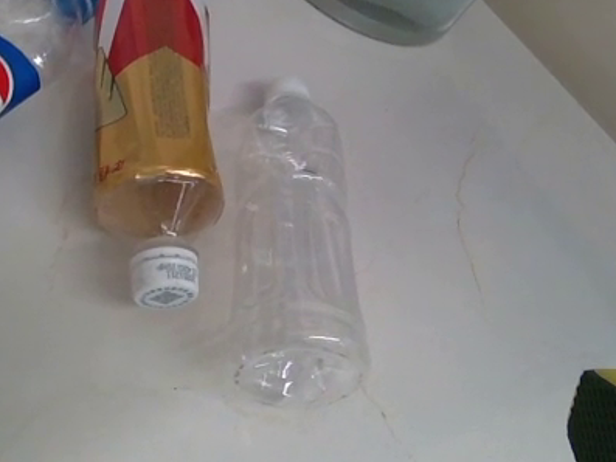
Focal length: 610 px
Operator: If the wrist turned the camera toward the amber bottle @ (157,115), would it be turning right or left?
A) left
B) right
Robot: A
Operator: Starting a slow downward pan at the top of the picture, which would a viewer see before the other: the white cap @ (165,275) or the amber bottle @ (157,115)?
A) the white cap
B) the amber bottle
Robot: B
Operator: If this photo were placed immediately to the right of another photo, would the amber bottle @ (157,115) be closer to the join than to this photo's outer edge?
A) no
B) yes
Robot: B
